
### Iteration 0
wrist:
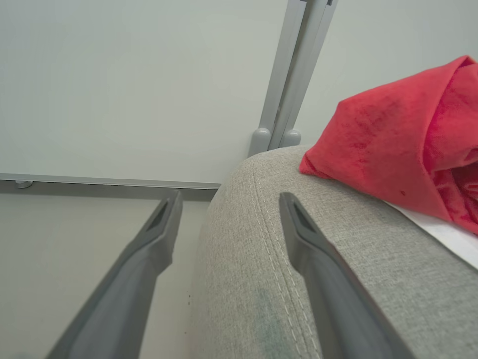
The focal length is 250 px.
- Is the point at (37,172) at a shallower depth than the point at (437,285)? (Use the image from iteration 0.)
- no
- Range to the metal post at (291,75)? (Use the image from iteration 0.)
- 42.0 cm

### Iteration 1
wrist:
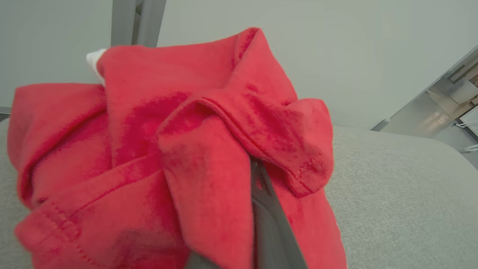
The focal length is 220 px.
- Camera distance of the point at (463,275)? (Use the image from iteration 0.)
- 12.5 cm
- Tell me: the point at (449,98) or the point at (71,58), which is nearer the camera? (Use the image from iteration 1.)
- the point at (71,58)
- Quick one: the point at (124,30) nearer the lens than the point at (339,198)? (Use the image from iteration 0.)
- no
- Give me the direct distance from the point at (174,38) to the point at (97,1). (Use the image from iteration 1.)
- 11.5 cm
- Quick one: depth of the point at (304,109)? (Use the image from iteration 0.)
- 44.9 cm
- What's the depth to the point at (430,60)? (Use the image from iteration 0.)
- 43.0 cm
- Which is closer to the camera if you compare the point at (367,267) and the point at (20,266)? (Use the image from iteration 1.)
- the point at (20,266)
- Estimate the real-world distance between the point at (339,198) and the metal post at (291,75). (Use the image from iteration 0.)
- 30.6 cm
